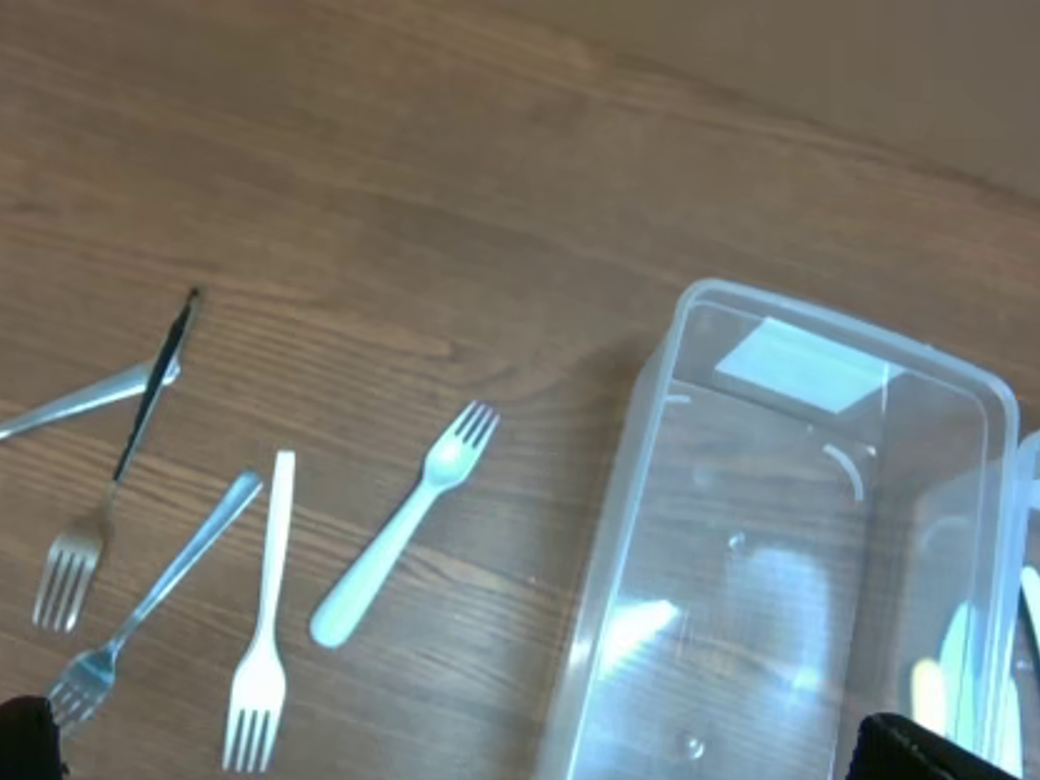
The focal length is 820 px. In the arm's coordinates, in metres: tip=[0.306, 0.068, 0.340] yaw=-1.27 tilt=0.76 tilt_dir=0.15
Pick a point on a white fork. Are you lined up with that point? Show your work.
White fork: pixel (258, 696)
Where the gripper would land if lowered straight down: (358, 705)
Offset right in the image ≈ -0.051 m
Offset up in the image ≈ 0.003 m
Image right, in the arm's axes = (cos(yaw), sin(yaw)) = (cos(-1.27), sin(-1.27)) = (0.296, -0.955)
Image up, in the arm's axes = (-sin(yaw), cos(yaw)) = (0.955, 0.296)
Move = offset right · image right + offset up · image up = -0.051 · (0.296, -0.955) + 0.003 · (0.955, 0.296) = (-0.012, 0.050) m
New position = tip + move = (0.306, 0.068) + (-0.012, 0.050) = (0.294, 0.118) m
Distance to move = √((-0.012)² + 0.050²) = 0.051 m
Lined up (within 0.02 m)? 0.051 ≥ 0.02, so no
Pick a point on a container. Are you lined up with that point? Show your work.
Container: pixel (801, 538)
Where the gripper would land if lowered straight down: (358, 705)
Offset right in the image ≈ 0.258 m
Offset up in the image ≈ 0.098 m
Image right, in the arm's axes = (cos(yaw), sin(yaw)) = (cos(-1.27), sin(-1.27)) = (0.296, -0.955)
Image up, in the arm's axes = (-sin(yaw), cos(yaw)) = (0.955, 0.296)
Move = offset right · image right + offset up · image up = 0.258 · (0.296, -0.955) + 0.098 · (0.955, 0.296) = (0.170, -0.217) m
New position = tip + move = (0.306, 0.068) + (0.170, -0.217) = (0.476, -0.149) m
Distance to move = √(0.170² + (-0.217)²) = 0.276 m
Lined up (within 0.02 m)? 0.276 ≥ 0.02, so no
